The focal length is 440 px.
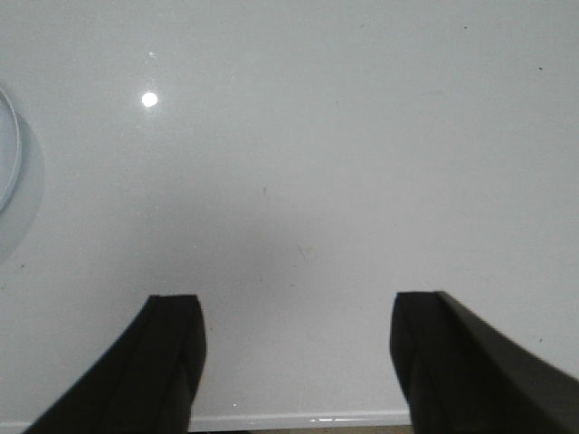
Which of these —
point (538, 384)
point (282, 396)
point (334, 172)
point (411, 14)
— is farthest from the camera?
point (411, 14)

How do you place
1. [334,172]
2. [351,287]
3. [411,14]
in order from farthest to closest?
[411,14] → [334,172] → [351,287]

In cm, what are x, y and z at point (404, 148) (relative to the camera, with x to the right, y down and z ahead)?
(10.5, -5.1, 39.5)

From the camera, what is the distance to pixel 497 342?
3.31 inches

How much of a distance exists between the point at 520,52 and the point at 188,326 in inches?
17.47

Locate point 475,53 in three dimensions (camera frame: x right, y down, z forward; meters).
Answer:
(0.178, -0.144, 0.424)

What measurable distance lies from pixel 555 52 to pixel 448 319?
433 millimetres

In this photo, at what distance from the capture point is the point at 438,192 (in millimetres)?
384

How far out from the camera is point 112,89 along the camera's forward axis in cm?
40.4

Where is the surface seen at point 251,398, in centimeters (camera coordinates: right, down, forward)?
(-2.6, 14.3, 33.4)

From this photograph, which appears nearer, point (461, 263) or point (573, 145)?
point (461, 263)

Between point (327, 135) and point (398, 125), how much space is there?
0.214ft

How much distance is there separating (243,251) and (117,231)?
0.345 ft

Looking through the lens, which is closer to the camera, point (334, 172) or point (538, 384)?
point (538, 384)

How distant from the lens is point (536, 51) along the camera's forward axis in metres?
0.43

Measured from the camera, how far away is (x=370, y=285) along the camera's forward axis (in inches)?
14.17

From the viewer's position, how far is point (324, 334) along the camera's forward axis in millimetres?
348

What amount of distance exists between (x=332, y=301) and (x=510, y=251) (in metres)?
0.15

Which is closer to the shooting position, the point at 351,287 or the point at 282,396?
the point at 282,396

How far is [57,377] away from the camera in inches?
13.20

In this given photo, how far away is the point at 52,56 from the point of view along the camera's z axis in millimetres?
412

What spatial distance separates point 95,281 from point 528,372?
13.44 inches

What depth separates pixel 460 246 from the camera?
0.37 m
